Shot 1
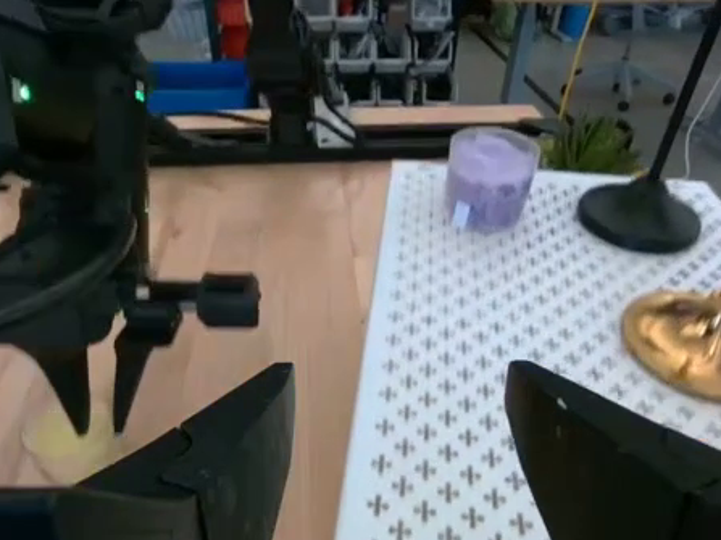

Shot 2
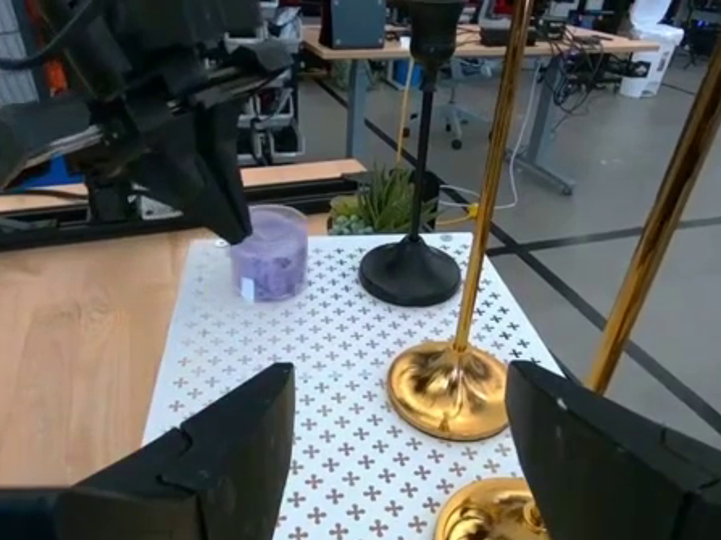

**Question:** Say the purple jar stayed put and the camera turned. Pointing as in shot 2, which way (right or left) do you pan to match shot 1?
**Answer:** Left

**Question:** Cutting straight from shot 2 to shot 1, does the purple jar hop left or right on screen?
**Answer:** Right

